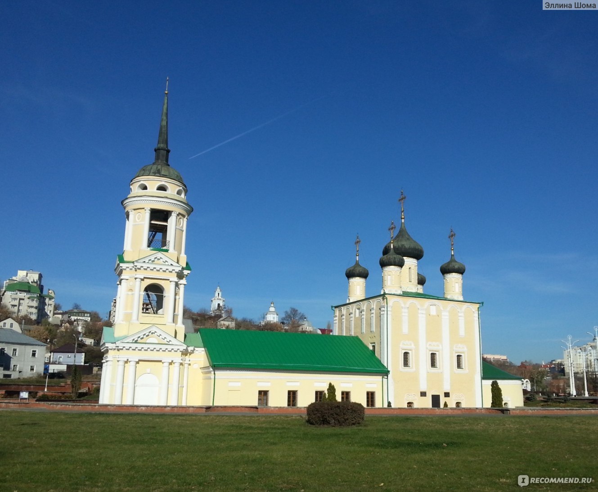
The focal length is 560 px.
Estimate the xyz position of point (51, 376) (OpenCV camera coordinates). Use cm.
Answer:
(-3015, 1592, 6806)

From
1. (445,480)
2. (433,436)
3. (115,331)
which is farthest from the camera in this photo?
(115,331)

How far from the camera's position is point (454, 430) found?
1981 cm

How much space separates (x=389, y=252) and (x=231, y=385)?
15.9 meters

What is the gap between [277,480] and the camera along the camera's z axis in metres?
10.6

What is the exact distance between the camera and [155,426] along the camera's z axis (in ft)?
61.2

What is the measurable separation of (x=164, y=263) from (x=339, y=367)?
12.3 meters

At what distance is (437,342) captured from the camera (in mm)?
38188

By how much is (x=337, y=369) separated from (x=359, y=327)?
6592mm

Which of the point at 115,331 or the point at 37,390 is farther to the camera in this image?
the point at 37,390

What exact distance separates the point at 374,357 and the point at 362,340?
2.50 m

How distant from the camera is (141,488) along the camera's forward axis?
966cm

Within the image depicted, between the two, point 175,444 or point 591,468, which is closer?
point 591,468

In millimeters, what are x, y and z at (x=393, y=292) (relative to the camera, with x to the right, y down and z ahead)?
(6601, 3269, 39094)

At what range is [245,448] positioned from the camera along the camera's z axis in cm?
1437

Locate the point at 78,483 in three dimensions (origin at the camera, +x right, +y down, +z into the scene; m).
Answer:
(-3.90, 4.20, 9.89)

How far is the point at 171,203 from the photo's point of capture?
31.9 metres

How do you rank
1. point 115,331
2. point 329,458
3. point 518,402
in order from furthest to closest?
1. point 518,402
2. point 115,331
3. point 329,458

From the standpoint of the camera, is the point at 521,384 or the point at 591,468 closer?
the point at 591,468

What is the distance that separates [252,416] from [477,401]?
810 inches

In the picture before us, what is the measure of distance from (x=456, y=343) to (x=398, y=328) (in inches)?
185

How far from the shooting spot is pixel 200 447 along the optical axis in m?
14.1

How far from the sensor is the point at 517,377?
40812mm
